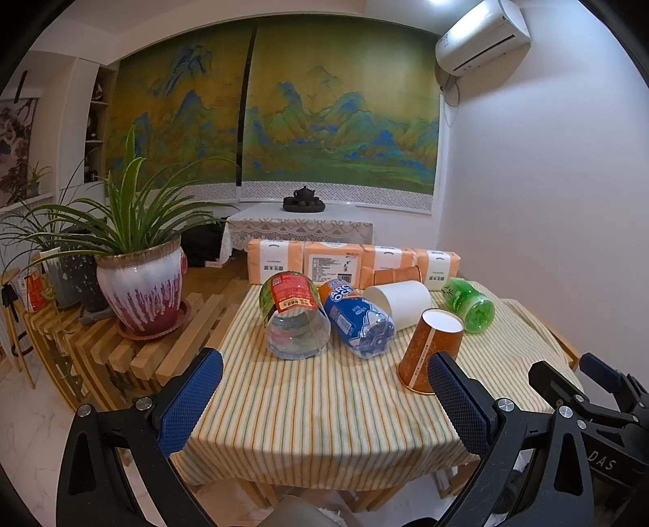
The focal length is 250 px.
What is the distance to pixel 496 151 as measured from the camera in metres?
1.046

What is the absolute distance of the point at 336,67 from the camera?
1.357m

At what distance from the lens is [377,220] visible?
1.825 metres

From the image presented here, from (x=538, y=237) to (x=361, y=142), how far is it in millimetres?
1320

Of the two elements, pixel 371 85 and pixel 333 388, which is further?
pixel 371 85

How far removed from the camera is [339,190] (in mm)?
1743

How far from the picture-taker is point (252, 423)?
0.205 m

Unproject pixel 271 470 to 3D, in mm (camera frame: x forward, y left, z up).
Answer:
(187, 54, -192)

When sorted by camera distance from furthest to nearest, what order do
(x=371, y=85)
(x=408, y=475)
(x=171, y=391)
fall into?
1. (x=371, y=85)
2. (x=408, y=475)
3. (x=171, y=391)

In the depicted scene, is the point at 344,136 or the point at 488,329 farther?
the point at 344,136

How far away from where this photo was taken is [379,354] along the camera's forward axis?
1.049 feet

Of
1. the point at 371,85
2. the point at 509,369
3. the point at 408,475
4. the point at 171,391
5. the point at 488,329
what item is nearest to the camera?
the point at 171,391

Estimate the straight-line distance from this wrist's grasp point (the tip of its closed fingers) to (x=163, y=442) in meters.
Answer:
0.095

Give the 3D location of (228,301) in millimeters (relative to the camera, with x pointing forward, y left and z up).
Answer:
(471, 194, -50)

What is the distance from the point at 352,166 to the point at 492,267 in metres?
1.166

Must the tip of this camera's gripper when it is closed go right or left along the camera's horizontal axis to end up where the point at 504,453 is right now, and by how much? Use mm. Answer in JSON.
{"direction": "right", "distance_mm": 48}

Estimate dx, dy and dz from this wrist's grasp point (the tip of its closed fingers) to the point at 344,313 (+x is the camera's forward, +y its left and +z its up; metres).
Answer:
(0.185, -0.023, -0.012)

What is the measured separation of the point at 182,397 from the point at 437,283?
1.719 feet

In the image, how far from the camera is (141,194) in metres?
0.301

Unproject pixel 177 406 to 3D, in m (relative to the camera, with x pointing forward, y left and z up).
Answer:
(0.065, 0.050, -0.044)

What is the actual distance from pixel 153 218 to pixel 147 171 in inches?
76.57

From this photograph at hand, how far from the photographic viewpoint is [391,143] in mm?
1602

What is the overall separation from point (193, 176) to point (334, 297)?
6.028 feet

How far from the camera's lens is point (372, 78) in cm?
139.3

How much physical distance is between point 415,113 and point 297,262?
1734mm

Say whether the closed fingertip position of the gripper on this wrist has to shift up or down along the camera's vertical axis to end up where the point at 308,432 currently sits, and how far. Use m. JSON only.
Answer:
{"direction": "down", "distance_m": 0.113}

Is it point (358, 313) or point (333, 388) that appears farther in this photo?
point (358, 313)
